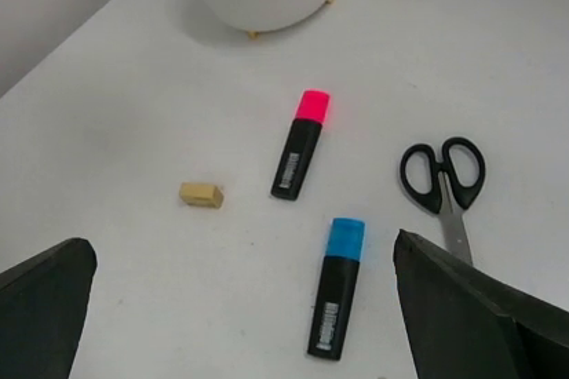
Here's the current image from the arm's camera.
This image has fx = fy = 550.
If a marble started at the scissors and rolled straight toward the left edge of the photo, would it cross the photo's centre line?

Yes.

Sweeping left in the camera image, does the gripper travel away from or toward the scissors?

Away from.

